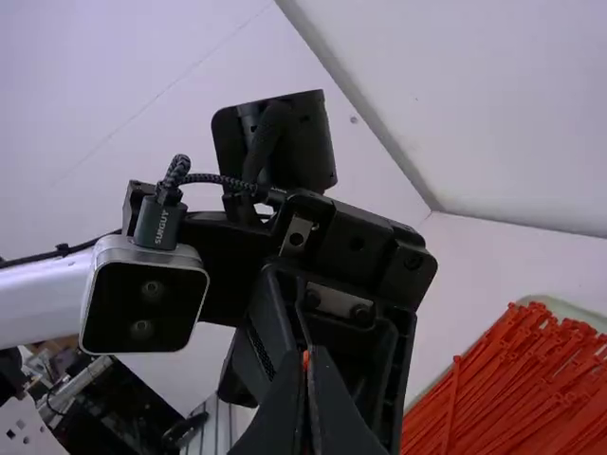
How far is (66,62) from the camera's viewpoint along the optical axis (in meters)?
0.707

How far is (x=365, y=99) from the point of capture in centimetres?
87.6

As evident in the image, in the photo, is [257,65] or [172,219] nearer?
[172,219]

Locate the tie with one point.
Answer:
[305,358]

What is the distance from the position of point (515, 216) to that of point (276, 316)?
2.311 ft

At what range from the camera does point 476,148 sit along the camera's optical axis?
2.166 ft

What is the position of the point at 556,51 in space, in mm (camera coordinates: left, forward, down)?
(-288, 422, -207)

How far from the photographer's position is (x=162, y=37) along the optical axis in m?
0.741

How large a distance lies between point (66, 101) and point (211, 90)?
0.278 meters

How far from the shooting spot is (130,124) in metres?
0.747

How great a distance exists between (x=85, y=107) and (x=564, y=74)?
2.602 feet

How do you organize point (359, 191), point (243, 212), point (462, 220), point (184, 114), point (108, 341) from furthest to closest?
point (359, 191) → point (462, 220) → point (184, 114) → point (243, 212) → point (108, 341)

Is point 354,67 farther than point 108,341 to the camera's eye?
Yes

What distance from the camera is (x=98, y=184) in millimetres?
747

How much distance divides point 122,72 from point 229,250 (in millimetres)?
730

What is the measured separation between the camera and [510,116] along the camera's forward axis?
1.777 feet

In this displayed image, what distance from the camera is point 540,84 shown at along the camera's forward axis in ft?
1.532

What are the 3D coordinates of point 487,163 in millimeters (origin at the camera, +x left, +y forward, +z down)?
(-329, 664, -123)
